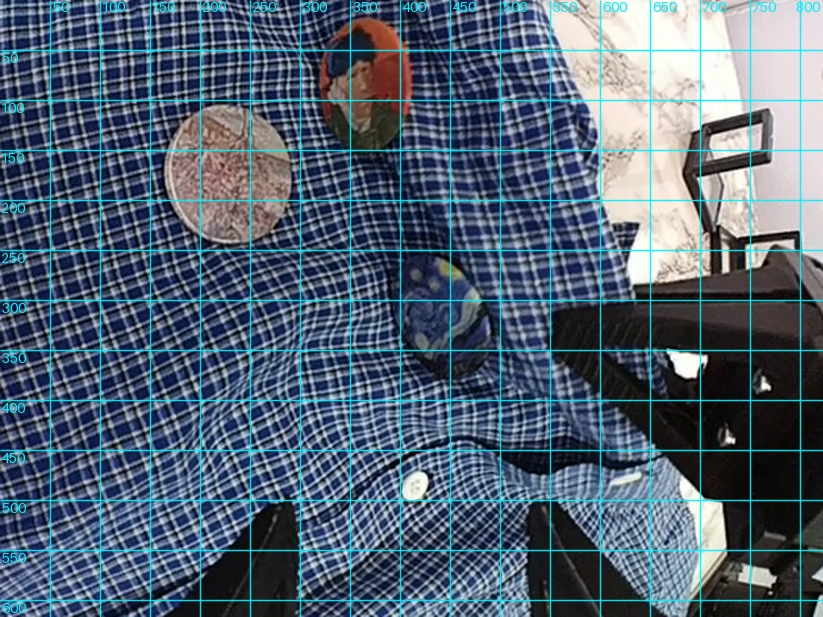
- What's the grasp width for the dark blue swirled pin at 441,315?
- 46 mm.
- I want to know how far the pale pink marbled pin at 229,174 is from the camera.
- 160 mm.
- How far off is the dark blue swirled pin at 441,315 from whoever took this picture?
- 183 mm.
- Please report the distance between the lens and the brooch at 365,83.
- 167 mm.
